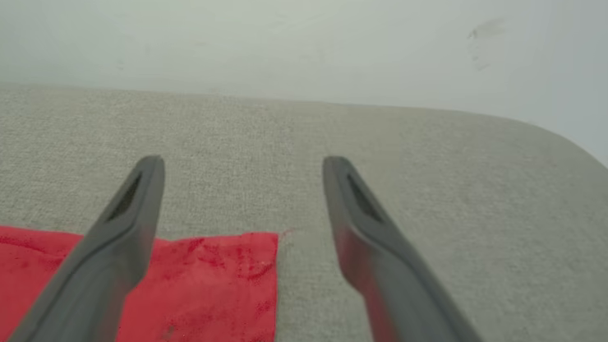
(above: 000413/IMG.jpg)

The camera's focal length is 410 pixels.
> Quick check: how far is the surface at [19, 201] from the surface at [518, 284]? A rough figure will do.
~270 mm
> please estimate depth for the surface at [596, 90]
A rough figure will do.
~609 mm
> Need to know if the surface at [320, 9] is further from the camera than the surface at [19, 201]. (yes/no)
Yes
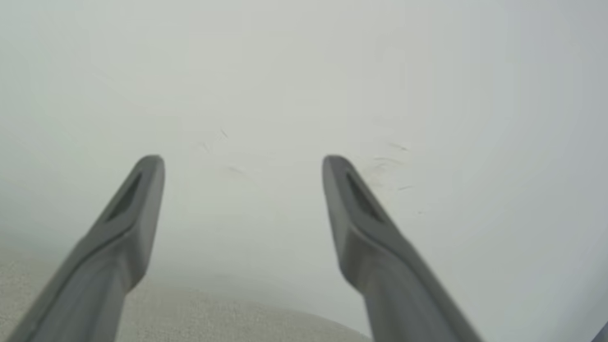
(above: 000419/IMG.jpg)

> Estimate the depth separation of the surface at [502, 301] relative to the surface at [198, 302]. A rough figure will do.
~312 mm
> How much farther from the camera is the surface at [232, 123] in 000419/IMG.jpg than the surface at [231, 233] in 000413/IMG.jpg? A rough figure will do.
318 mm
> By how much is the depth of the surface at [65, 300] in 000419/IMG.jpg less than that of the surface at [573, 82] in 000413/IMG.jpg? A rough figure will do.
533 mm
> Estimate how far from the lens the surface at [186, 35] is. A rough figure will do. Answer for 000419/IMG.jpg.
~475 mm
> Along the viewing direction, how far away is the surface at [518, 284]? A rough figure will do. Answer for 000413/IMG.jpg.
~224 mm
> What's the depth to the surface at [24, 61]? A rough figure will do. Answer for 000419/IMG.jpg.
~451 mm
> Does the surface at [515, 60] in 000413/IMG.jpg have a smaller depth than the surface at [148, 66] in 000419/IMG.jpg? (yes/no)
No
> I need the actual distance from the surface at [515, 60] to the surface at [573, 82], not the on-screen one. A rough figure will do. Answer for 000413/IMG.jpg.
~98 mm
